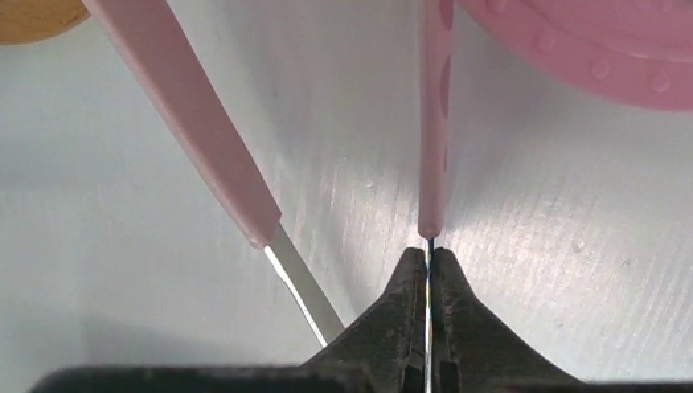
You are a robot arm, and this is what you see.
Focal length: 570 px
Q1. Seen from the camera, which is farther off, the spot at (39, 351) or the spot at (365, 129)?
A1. the spot at (39, 351)

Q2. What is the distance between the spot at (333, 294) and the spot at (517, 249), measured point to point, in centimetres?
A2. approximately 5.7 centimetres

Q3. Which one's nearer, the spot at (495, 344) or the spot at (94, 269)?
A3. the spot at (495, 344)

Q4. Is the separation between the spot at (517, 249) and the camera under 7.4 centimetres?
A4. no

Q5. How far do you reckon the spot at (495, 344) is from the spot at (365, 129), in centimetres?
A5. approximately 7.8 centimetres

